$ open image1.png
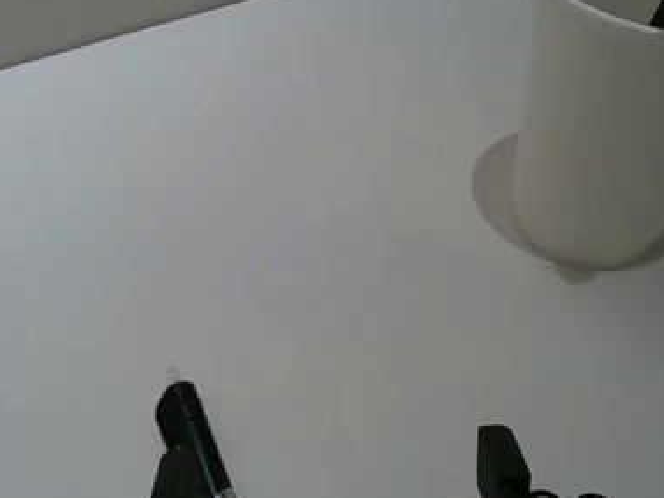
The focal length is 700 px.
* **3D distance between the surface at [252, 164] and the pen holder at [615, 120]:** 6.4 inches
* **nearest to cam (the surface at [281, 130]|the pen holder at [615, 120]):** the pen holder at [615, 120]
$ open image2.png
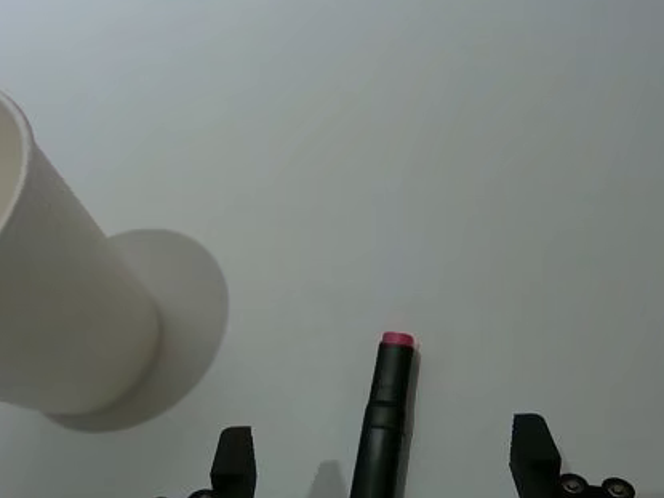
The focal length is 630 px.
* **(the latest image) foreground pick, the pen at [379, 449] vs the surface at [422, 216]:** the pen at [379, 449]
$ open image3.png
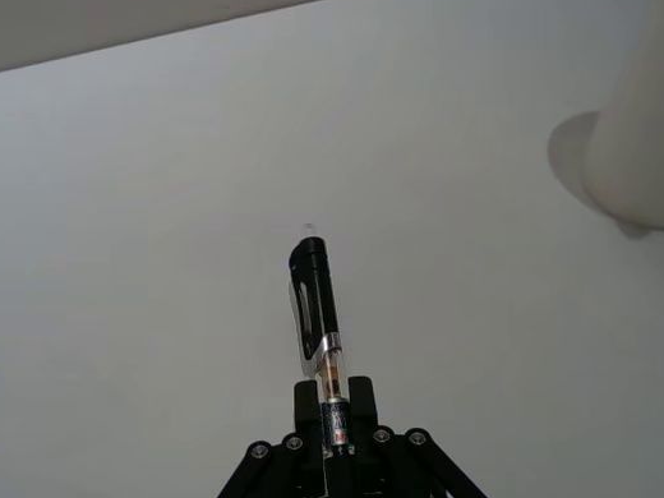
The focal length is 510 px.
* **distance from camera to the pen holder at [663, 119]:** 8.1 inches
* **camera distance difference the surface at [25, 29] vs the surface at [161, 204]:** 1.9 inches
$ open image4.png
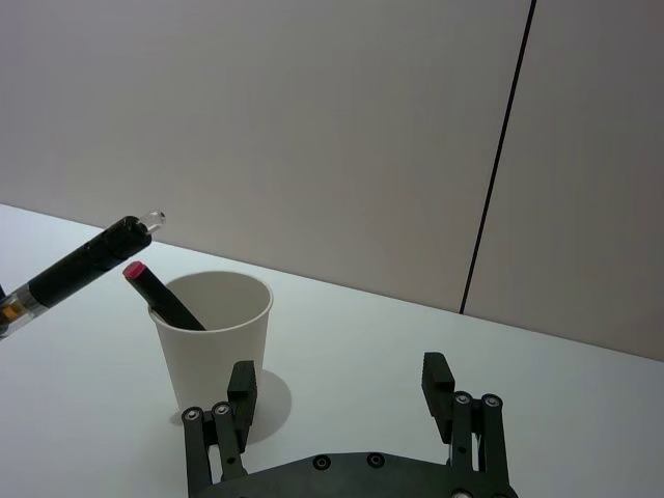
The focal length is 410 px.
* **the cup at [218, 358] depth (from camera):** 11.2 inches
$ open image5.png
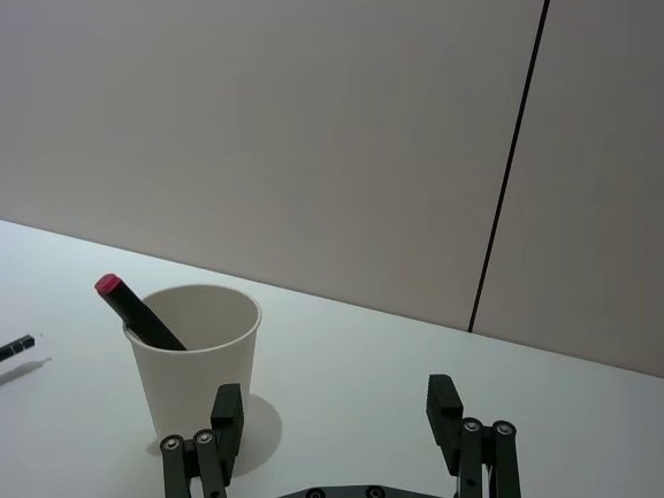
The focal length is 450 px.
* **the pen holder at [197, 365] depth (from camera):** 10.7 inches
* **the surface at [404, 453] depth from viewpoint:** 14.0 inches
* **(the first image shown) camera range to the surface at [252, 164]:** 12.7 inches
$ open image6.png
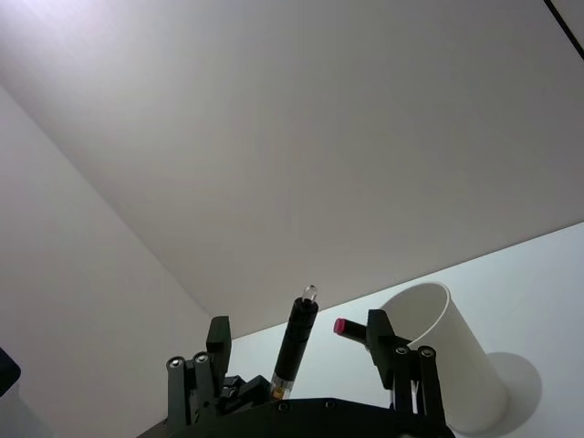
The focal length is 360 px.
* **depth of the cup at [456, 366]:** 11.5 inches
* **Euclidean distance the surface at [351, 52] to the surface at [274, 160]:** 8.4 inches
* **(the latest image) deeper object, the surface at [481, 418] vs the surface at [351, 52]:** the surface at [351, 52]
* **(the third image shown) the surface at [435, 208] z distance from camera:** 10.1 inches
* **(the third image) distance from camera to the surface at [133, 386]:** 7.8 inches
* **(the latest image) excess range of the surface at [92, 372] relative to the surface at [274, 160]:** 5.4 inches
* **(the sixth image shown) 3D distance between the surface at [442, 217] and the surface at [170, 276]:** 27.2 inches
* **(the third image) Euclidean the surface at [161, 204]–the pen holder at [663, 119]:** 8.9 inches
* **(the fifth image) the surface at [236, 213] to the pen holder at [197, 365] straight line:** 12.2 inches
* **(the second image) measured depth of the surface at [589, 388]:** 9.3 inches
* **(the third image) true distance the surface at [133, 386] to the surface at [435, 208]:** 6.3 inches
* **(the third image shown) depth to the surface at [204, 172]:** 10.3 inches
